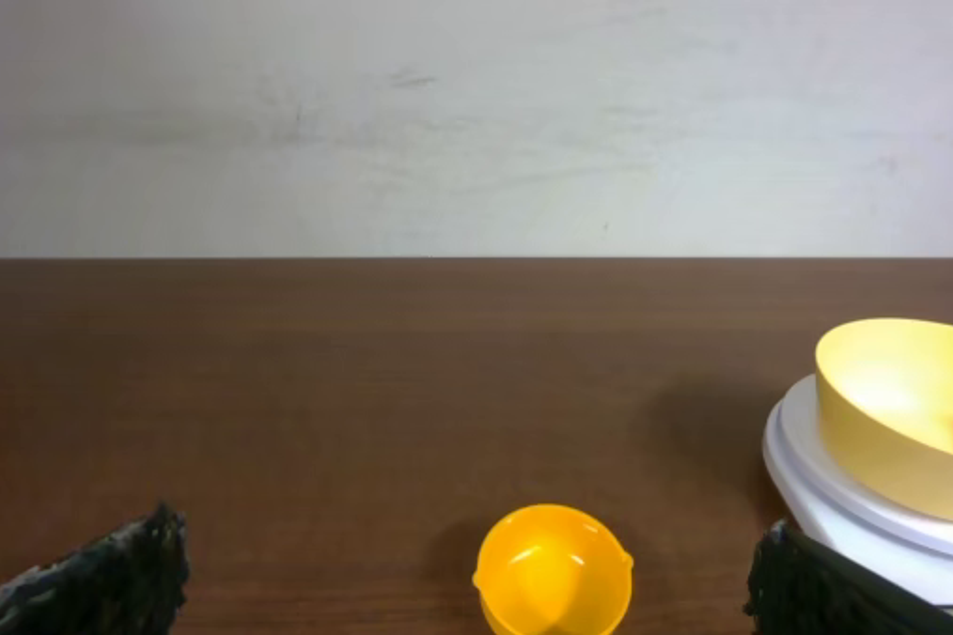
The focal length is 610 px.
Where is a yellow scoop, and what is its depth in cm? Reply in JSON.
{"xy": [555, 562], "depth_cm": 27.8}
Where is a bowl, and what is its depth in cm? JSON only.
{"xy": [948, 402], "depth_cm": 33.0}
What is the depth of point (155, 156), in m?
0.566
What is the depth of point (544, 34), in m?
0.520
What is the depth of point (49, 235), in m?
0.605
